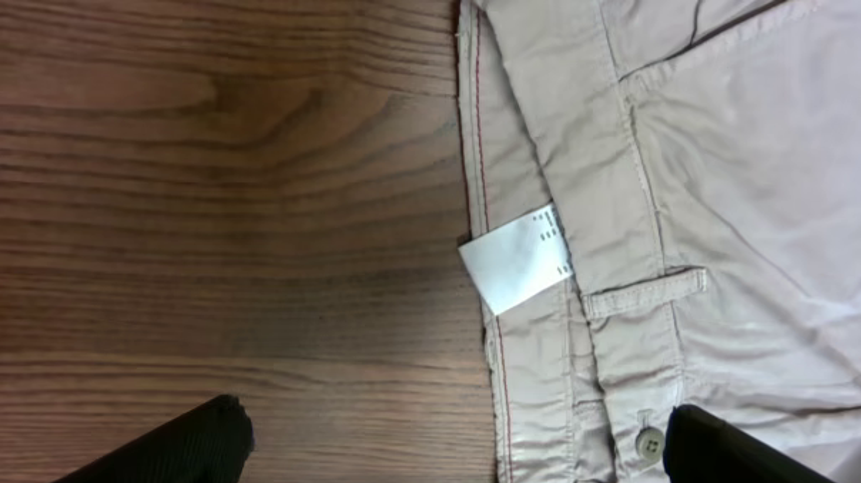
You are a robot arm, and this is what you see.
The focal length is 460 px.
**Is the strip of image to the left of the button at (649, 445) wider than the strip to its right?**
yes

**In image coordinates where y increases downward, which object has the bigger y value: the white label at (516, 260) or the button at (649, 445)?**
the button

**If the arm picks up objects in order from the left of the image to the right, which does it grab first, the white label at (516, 260) or the button at (649, 445)?**
the white label

